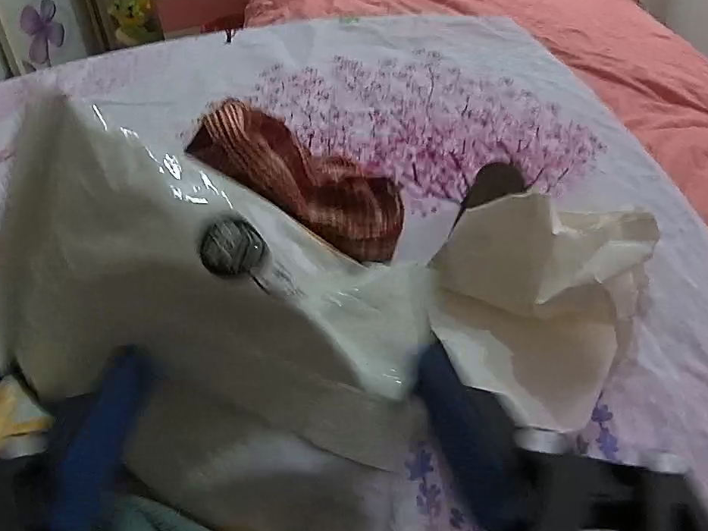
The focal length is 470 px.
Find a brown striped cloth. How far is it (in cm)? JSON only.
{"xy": [323, 185], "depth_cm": 14.9}
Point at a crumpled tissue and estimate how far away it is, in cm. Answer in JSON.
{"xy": [543, 291], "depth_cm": 12.5}
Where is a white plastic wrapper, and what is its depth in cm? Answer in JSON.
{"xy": [148, 268], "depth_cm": 10.5}
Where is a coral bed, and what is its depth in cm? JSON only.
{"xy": [562, 17], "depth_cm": 108.5}
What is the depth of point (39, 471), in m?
0.06
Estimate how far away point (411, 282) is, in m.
0.13
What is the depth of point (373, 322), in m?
0.12
